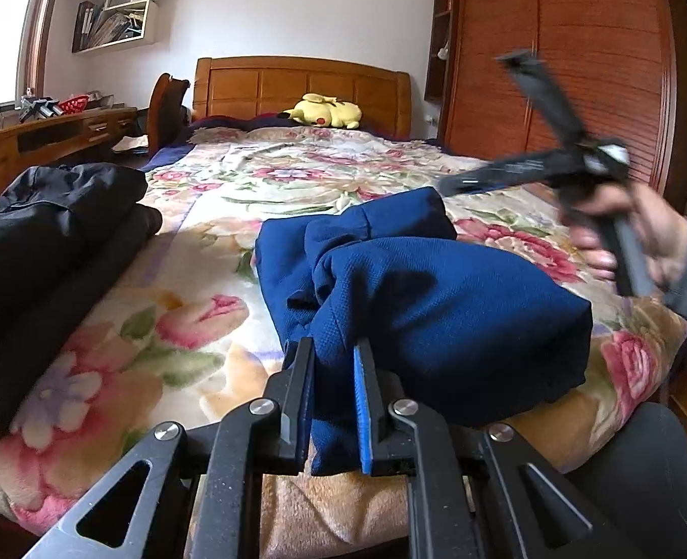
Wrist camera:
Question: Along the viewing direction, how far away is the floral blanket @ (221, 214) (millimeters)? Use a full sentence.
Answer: The floral blanket @ (221, 214) sits 430 millimeters from the camera.

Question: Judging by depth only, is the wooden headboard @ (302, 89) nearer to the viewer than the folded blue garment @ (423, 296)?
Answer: No.

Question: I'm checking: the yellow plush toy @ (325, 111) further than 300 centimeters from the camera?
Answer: No.

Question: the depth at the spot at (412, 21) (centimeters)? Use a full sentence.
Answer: Measured from the camera, the spot at (412, 21) is 147.3 centimeters away.

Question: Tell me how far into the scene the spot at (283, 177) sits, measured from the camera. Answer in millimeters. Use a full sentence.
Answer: The spot at (283, 177) has a depth from the camera of 658 millimeters.

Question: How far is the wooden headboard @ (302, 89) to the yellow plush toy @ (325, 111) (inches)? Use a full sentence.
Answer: The actual distance between the wooden headboard @ (302, 89) and the yellow plush toy @ (325, 111) is close to 10.3 inches.

